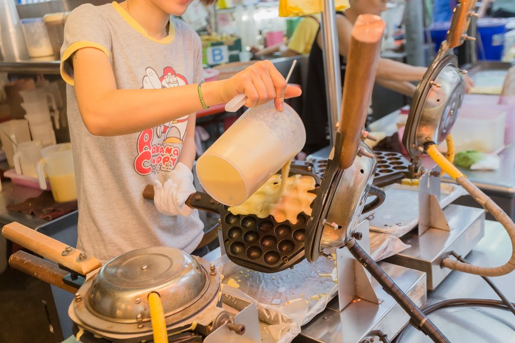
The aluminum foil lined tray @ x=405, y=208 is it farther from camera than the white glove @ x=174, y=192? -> yes
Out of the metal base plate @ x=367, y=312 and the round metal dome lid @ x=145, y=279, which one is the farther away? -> I think the metal base plate.
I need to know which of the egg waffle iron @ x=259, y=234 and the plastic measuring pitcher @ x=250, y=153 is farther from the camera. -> The egg waffle iron, I'd say.
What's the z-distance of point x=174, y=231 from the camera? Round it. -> Around 1.5 meters.
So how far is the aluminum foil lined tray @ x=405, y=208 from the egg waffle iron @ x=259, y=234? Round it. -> 0.5 meters or so.
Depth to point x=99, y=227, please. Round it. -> It's 1.4 meters away.
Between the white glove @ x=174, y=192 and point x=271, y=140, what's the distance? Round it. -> My estimate is 0.3 meters.
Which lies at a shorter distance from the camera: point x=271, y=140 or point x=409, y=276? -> point x=271, y=140
